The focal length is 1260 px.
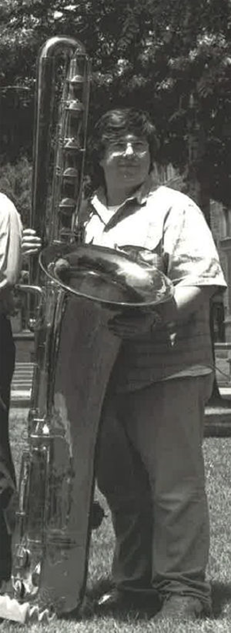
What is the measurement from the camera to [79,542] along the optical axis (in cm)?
462

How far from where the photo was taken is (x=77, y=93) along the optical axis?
4906 millimetres

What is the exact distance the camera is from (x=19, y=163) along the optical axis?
18969 mm

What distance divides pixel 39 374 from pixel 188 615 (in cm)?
104

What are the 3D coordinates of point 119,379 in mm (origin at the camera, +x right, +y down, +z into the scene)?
(15, 236, 4715)

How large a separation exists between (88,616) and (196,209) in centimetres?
161

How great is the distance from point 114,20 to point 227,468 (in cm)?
693

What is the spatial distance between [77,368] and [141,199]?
717mm

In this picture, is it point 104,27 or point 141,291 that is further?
point 104,27

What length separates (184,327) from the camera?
468 centimetres

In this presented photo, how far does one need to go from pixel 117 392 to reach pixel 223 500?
3.24 metres

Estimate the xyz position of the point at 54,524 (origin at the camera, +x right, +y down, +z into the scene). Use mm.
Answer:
(-224, 763, 4613)

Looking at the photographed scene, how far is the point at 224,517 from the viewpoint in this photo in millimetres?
7184

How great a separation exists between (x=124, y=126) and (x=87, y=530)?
5.04ft

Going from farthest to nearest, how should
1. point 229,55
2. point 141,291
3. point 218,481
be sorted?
point 229,55 > point 218,481 > point 141,291

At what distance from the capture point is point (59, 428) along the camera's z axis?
4.61m

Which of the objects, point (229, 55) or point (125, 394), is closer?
point (125, 394)

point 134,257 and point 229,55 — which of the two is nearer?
point 134,257

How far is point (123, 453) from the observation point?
15.8 feet

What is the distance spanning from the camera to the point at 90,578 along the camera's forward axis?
559 cm

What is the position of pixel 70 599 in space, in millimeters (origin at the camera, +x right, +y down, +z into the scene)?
(-166, 1041, 4617)

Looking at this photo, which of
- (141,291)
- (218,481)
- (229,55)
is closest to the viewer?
(141,291)

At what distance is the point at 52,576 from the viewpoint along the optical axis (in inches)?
180
